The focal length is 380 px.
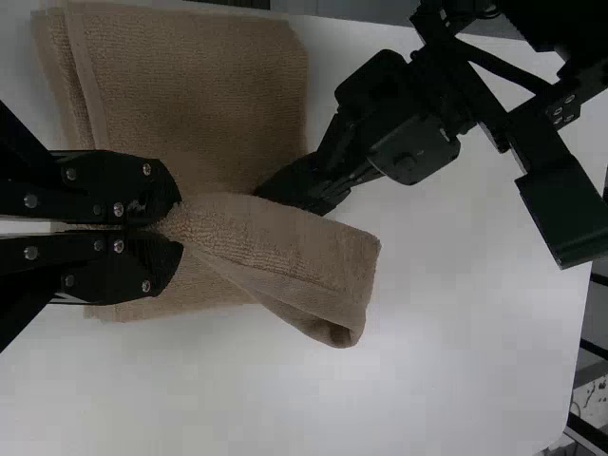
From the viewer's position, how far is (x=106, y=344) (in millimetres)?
302

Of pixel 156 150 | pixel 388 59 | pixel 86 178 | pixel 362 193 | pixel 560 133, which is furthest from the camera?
pixel 560 133

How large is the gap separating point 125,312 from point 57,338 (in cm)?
5.6

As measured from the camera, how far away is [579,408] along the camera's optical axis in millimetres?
2242

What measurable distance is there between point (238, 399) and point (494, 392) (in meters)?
0.369

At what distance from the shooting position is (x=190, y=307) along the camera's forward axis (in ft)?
1.005

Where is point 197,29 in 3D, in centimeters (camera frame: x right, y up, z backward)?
(-7.9, 14.0, -26.5)

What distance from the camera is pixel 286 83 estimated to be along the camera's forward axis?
301 mm

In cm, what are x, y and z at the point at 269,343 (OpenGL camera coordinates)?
(-3.8, -11.4, -36.1)

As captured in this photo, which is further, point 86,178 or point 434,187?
point 434,187

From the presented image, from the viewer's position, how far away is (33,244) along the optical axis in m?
0.107

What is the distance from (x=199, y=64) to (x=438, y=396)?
0.463 metres

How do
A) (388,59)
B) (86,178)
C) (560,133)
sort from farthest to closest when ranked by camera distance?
(560,133) > (388,59) > (86,178)

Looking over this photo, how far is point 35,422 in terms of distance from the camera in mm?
292

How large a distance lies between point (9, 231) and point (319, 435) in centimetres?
35.1

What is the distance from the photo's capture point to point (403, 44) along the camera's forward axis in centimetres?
35.3

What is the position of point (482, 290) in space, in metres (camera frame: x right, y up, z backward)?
(0.217, -0.081, -0.466)

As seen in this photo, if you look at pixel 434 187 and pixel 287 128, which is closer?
pixel 287 128

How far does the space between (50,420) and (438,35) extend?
1.293 feet

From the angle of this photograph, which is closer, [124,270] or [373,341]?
[124,270]

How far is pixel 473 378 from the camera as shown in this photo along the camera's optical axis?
494 millimetres

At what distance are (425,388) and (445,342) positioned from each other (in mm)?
62

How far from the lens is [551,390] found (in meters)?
0.573
